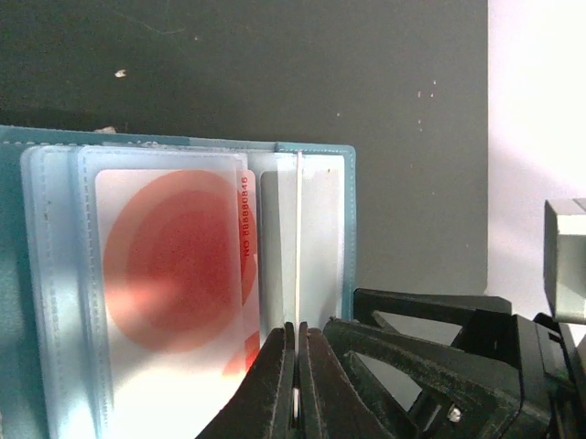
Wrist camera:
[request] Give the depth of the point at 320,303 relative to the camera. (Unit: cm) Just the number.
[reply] 17
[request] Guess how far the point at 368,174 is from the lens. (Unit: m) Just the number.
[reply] 0.22
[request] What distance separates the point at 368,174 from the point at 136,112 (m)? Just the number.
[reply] 0.15
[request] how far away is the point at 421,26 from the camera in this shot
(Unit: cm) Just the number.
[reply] 28
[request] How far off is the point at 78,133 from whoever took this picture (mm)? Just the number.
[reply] 91
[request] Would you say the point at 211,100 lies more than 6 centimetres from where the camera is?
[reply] Yes
